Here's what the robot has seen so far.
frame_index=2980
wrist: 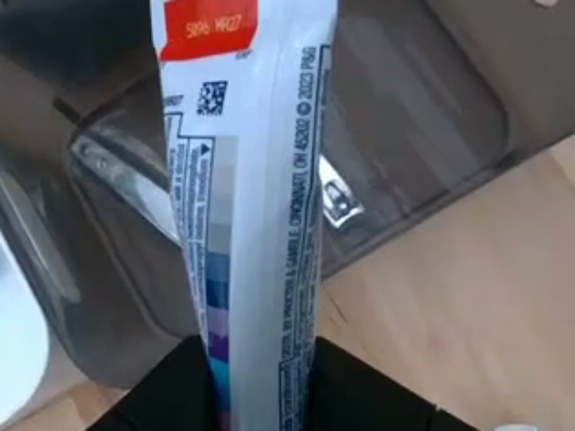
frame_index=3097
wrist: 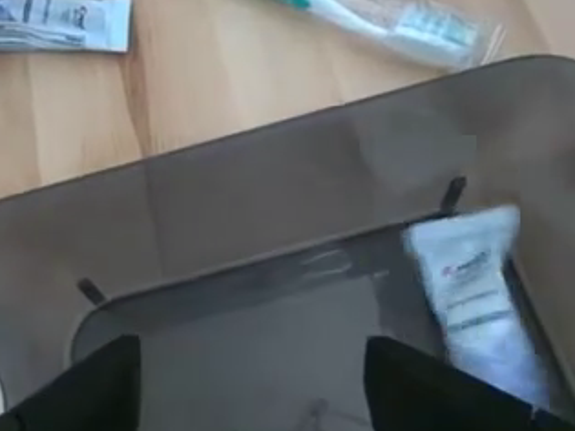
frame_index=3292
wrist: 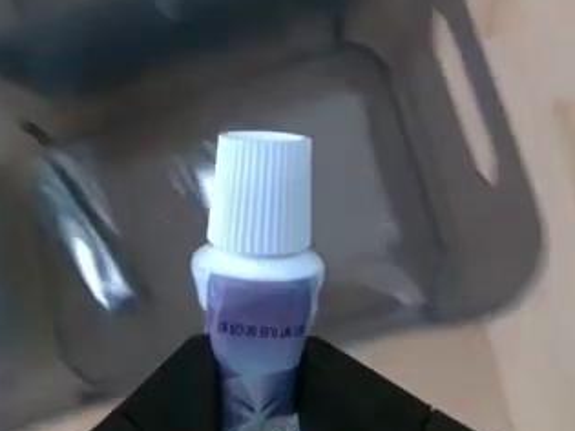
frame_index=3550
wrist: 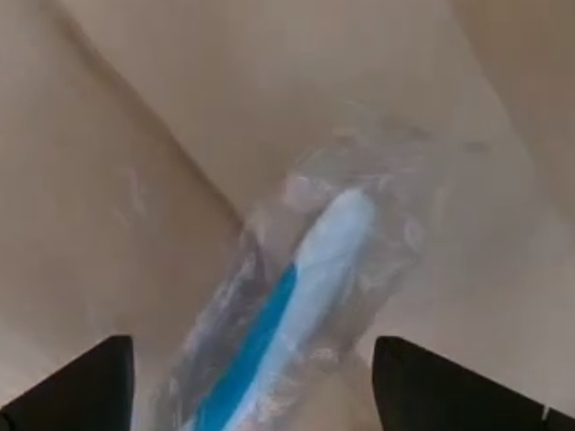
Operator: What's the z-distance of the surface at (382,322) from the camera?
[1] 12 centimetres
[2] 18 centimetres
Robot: 1
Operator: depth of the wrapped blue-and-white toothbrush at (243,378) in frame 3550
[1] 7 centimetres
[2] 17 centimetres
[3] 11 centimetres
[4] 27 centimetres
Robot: 3
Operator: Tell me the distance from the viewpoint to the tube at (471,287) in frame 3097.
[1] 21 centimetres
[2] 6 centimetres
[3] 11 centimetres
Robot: 1
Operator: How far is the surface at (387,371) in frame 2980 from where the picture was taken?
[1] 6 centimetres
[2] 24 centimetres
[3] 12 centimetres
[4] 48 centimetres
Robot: 2
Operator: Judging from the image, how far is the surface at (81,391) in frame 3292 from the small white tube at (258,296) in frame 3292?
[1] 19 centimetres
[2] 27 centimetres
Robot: 1
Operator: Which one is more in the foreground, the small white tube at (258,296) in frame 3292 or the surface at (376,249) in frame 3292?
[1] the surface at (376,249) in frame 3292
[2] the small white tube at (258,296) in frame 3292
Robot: 2
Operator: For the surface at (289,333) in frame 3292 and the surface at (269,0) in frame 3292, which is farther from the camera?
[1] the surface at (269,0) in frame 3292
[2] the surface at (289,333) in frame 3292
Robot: 1
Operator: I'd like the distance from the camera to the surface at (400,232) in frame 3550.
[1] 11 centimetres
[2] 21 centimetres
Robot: 1
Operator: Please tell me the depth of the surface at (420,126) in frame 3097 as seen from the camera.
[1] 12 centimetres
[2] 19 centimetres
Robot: 2
